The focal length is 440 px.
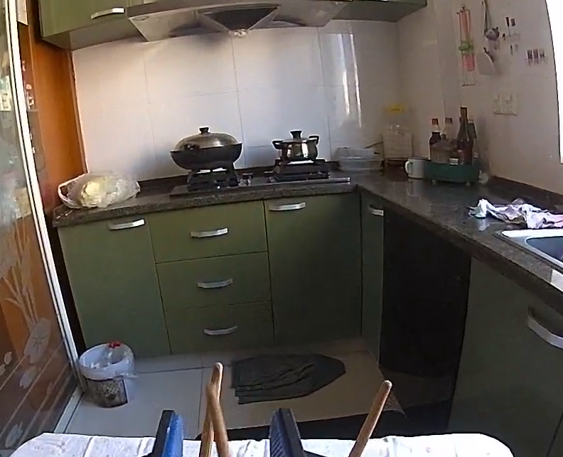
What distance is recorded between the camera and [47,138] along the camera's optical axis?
68.25 inches

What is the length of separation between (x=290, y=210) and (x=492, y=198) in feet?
2.608

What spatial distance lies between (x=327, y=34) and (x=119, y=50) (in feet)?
3.533

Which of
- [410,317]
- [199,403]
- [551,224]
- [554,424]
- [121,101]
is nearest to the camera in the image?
[554,424]

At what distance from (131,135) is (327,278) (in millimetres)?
1223

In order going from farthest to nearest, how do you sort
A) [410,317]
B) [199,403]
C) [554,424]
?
[199,403] → [410,317] → [554,424]

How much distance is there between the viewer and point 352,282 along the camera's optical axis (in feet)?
6.249

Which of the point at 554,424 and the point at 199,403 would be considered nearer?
the point at 554,424

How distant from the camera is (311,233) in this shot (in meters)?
1.820

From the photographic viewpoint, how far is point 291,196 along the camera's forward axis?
177.4 cm

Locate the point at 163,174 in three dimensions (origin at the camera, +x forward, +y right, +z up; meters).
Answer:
(2.219, -0.603, 0.293)

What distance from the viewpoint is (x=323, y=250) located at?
6.052 feet

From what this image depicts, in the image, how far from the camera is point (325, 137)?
7.543 feet

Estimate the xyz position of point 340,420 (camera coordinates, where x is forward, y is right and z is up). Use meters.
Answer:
(1.495, 0.234, -0.692)

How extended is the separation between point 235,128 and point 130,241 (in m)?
0.847

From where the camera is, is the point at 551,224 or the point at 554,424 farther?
the point at 551,224

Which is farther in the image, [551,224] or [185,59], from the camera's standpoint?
[185,59]

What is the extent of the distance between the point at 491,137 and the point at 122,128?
1.745m

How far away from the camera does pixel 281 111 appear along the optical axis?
2.241 m

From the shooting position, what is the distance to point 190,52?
6.937 feet

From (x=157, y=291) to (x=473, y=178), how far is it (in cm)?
142.2

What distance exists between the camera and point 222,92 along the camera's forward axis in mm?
2181

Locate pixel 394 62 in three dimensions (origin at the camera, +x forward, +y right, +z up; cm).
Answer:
(226.5, 63.9, 93.5)
